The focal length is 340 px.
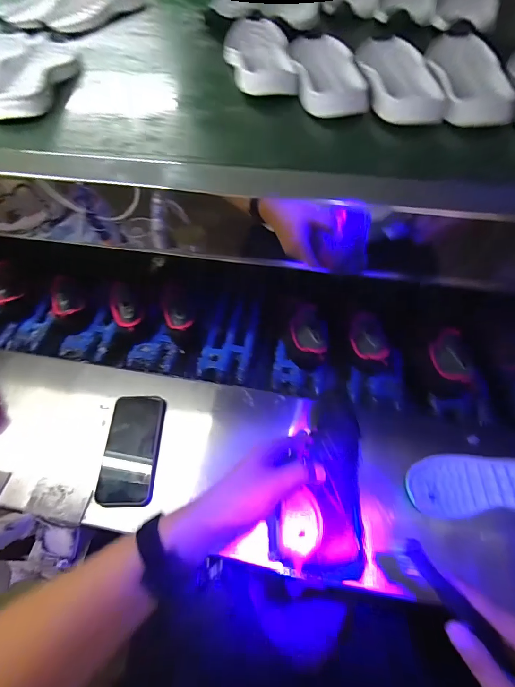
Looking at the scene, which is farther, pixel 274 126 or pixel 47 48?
pixel 47 48

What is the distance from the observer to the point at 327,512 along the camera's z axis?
0.319 metres

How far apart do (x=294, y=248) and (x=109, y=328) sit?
0.420m

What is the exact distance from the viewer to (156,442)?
21.12 inches

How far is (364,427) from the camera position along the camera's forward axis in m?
0.608

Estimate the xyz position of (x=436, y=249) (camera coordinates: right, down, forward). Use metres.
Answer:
(0.445, -0.233, 0.847)

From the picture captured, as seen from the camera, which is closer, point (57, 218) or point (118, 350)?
point (118, 350)

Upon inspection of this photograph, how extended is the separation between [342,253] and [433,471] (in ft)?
1.163

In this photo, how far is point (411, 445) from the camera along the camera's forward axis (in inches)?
23.23

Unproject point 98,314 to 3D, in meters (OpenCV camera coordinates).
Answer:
(-0.341, -0.061, 0.727)

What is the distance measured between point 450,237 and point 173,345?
2.277ft

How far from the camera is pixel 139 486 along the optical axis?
1.610 feet

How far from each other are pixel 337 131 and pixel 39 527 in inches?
27.02

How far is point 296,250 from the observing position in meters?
0.568

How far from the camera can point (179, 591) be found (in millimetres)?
304

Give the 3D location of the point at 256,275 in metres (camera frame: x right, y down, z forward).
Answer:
(-0.002, -0.141, 0.707)

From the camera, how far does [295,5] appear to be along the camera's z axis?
576 millimetres

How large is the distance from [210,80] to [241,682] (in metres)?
0.911

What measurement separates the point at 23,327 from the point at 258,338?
1.655 feet

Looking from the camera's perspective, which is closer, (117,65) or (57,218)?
(117,65)

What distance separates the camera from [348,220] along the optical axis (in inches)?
22.74

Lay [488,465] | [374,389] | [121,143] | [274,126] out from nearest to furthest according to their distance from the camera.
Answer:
[121,143] < [274,126] < [488,465] < [374,389]

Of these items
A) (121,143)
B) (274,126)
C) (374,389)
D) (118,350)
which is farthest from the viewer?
(118,350)
